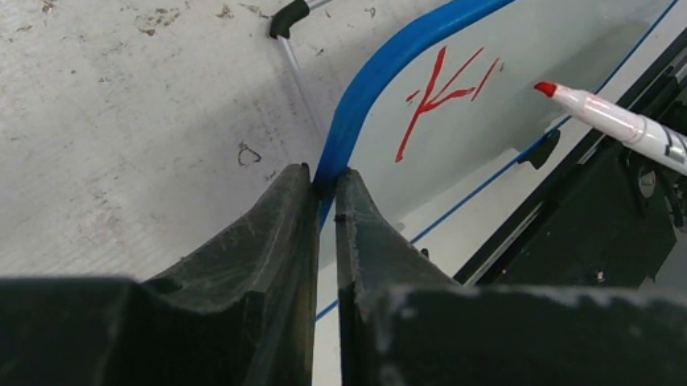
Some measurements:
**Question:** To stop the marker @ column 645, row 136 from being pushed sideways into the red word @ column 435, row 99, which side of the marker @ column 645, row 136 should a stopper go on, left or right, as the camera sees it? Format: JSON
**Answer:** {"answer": "left"}

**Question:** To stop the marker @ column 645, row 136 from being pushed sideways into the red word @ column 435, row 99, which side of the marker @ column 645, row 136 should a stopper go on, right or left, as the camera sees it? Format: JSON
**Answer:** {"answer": "left"}

